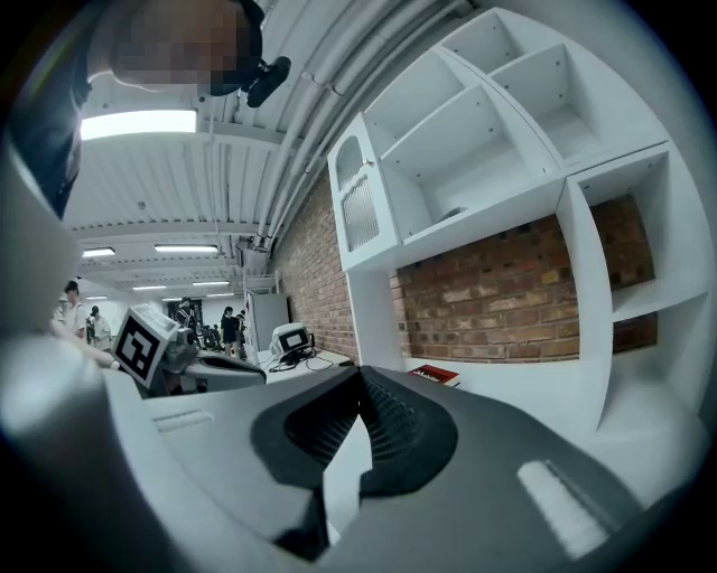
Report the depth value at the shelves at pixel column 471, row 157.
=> 18 inches.
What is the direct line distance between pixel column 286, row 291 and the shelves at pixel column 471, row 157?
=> 111 inches.
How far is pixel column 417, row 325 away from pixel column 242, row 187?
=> 105 inches.
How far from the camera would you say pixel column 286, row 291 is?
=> 105 inches.
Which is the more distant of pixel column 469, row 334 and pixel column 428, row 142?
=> Pixel column 469, row 334.
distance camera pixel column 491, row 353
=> 20 inches.
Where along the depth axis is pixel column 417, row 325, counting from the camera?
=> 30 inches.
